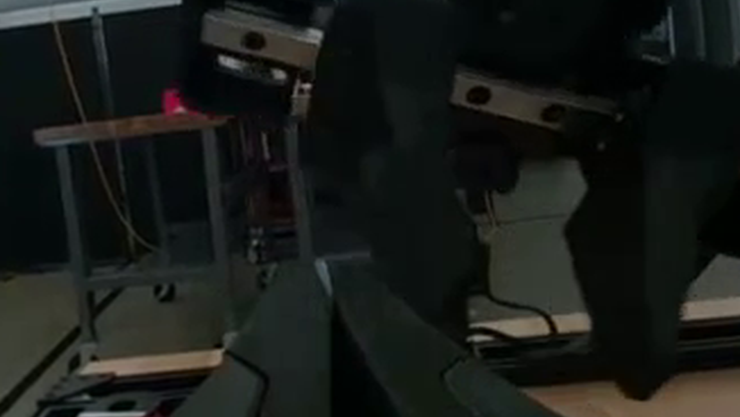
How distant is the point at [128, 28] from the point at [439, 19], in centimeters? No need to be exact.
475 cm

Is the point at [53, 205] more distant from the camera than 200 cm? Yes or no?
yes

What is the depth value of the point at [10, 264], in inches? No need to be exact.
175 in

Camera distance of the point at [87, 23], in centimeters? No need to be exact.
451 cm

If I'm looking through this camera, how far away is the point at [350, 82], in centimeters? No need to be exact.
17 cm

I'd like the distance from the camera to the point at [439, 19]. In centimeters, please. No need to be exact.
17 cm

